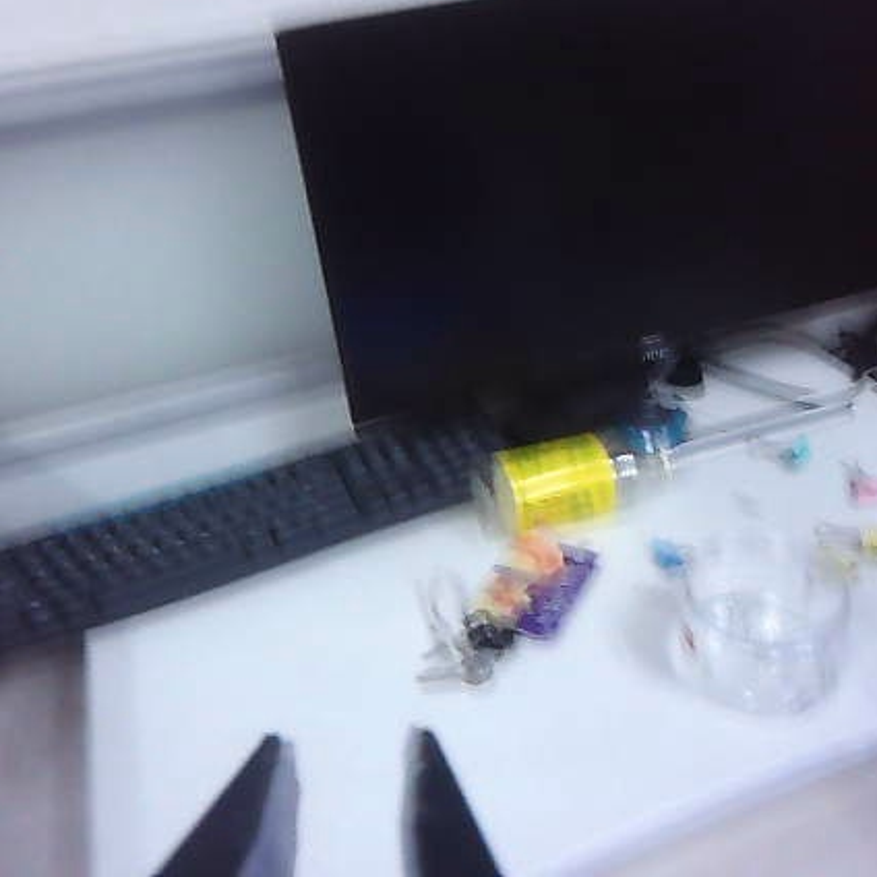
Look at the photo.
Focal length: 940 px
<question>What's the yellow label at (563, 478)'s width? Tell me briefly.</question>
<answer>3.3 inches, roughly.</answer>
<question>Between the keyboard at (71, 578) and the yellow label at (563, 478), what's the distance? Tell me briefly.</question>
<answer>Looks like 15.5 inches.</answer>
